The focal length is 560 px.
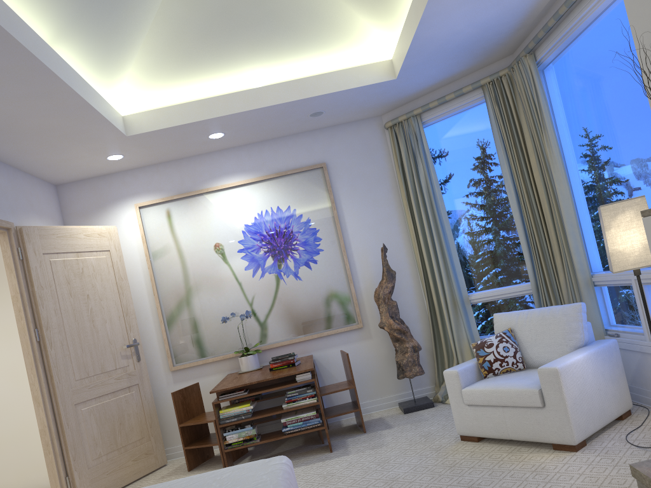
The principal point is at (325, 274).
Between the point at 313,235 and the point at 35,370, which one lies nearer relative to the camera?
the point at 35,370

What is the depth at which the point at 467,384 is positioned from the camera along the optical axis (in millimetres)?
3470

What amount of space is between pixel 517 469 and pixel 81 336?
3123 millimetres

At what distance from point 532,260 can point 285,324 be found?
206cm

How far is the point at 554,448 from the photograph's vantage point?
3.01m

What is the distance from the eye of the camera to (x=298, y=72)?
4.18 metres

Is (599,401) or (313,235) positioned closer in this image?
(599,401)

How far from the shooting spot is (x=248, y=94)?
4070mm

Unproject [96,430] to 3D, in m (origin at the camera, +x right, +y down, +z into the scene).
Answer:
(-1.67, 1.14, 4.11)

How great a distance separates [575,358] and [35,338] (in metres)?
3.46

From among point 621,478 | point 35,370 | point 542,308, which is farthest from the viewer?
point 35,370

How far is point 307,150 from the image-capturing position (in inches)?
193

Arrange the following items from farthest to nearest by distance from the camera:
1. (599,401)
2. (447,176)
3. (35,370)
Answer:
(447,176), (35,370), (599,401)

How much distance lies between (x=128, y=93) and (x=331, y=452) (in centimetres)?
292

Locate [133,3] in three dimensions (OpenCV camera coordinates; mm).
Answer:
(-1142, -1614, 3355)

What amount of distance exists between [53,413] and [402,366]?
260 centimetres

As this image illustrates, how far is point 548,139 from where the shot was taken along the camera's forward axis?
380cm

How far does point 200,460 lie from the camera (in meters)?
4.40

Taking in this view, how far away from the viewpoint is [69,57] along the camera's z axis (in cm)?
330

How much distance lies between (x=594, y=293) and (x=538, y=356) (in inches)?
27.0

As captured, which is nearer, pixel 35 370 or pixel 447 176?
pixel 35 370

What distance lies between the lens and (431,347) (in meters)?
4.87

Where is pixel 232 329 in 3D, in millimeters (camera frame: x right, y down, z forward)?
(-797, 473, 4818)
